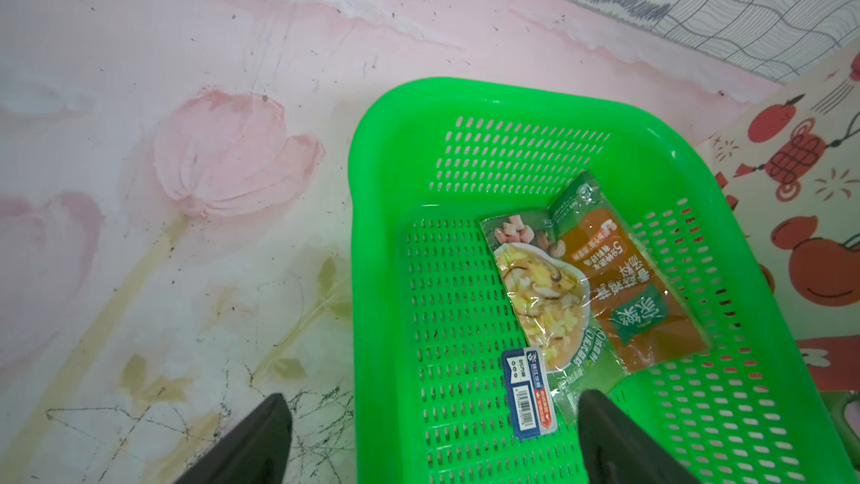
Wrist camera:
[request] In image terms, is the small barcode tag at (521,391) left of the end effector?
[reply] no
[request] How far ahead of the fingertips, in the direction they point, is the packet at (603,316)?
[reply] The gripper's remaining advance to be level with the packet at (603,316) is 136 mm.
[request] How far in front of the end effector tip, along its axis, is the small barcode tag at (521,391)?
[reply] The approach depth from the fingertips to the small barcode tag at (521,391) is about 94 mm.
